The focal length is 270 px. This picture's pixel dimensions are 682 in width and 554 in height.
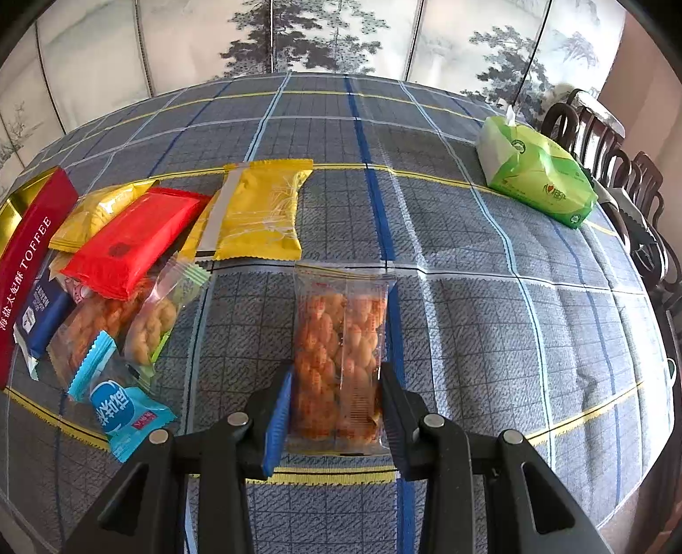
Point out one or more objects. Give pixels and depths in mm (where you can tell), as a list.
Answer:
- light blue packet (120, 410): 81 mm
- green tissue pack (537, 173): 196 mm
- yellow packet (260, 212): 152 mm
- red packet (129, 243): 120 mm
- clear twist packet (151, 318)

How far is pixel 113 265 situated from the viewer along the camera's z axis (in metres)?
0.11

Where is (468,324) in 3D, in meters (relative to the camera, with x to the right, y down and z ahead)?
(0.074, 0.026, 0.143)

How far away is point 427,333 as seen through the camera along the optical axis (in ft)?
0.45

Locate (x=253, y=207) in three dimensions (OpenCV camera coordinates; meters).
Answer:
(-0.053, -0.043, 0.155)

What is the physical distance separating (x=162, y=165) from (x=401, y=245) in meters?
0.24

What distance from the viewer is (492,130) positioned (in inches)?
8.71

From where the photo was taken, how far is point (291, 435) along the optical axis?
0.09 metres

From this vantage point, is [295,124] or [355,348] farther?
[295,124]

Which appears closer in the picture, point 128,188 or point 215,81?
point 128,188

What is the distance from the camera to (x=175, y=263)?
0.12 metres

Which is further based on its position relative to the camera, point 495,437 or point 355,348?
point 355,348

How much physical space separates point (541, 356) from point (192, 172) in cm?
30.9

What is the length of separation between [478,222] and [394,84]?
14.78 inches

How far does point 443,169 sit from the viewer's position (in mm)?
236

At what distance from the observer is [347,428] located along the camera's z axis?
9.4cm

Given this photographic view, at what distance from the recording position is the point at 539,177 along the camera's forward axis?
0.20 m

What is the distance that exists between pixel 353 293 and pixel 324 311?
0.61 inches
